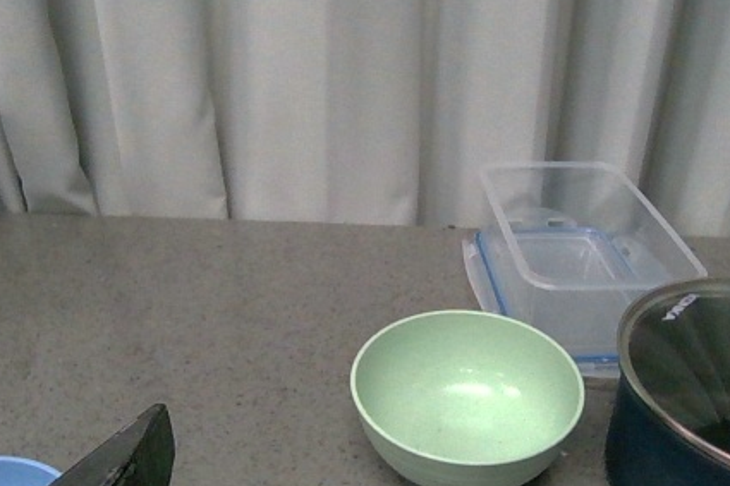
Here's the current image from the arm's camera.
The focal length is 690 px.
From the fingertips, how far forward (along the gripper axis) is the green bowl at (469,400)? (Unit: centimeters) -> 27 cm
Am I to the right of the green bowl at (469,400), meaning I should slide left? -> No
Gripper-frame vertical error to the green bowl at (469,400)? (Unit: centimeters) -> Down: 23 cm
